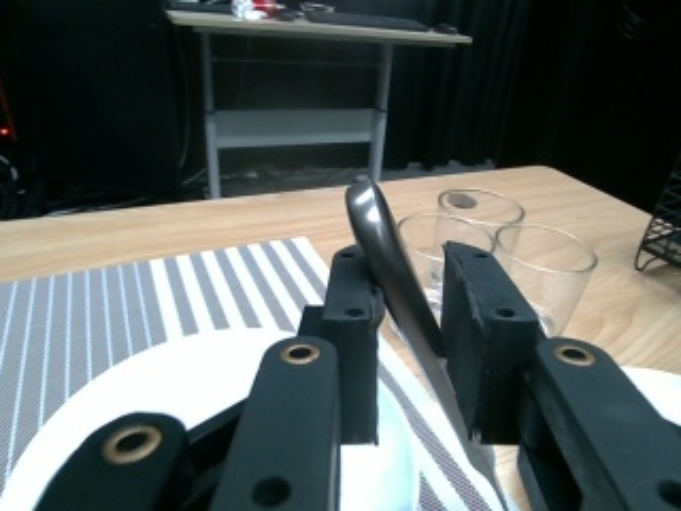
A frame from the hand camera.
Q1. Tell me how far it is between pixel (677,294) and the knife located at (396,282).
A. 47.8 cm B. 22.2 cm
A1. A.

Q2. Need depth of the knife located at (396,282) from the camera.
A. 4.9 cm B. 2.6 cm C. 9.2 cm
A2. C.

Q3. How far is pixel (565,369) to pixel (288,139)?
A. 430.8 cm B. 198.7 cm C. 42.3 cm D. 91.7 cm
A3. B.

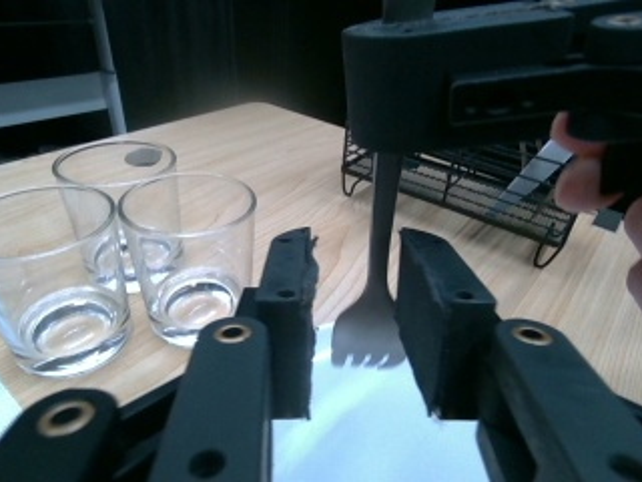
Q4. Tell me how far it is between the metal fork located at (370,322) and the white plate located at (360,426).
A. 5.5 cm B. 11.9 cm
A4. B.

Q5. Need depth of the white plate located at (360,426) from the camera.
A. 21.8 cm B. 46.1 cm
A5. A.

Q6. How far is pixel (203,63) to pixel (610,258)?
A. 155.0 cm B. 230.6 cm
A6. B.

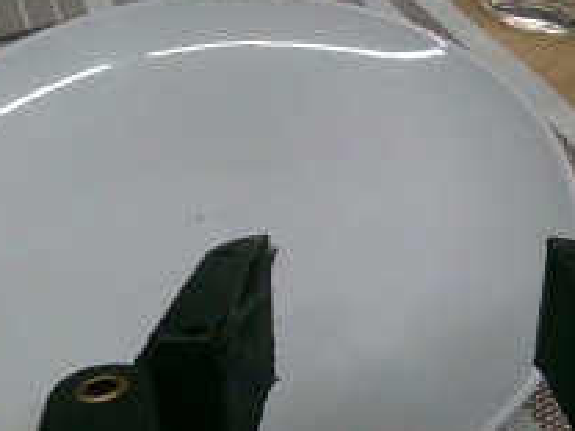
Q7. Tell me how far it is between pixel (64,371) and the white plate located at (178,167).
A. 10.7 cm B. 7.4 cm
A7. B.

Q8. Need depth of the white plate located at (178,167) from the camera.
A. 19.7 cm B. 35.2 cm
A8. A.

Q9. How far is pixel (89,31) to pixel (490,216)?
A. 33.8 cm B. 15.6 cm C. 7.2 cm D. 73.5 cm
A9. B.

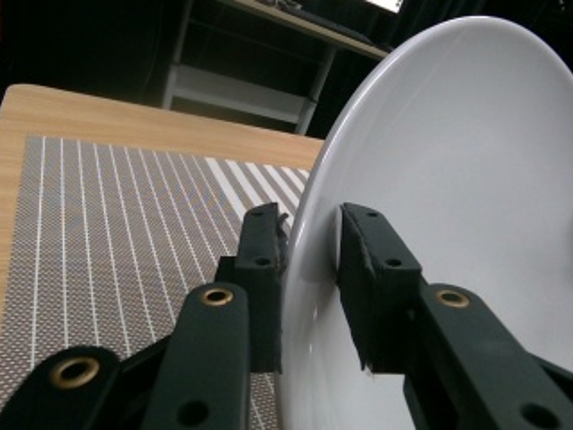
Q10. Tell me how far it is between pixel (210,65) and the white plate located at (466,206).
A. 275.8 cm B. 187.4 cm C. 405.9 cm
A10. B.

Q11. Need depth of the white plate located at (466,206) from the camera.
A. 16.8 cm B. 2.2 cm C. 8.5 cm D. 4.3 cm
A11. A.

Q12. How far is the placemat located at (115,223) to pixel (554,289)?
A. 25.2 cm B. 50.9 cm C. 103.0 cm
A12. A.

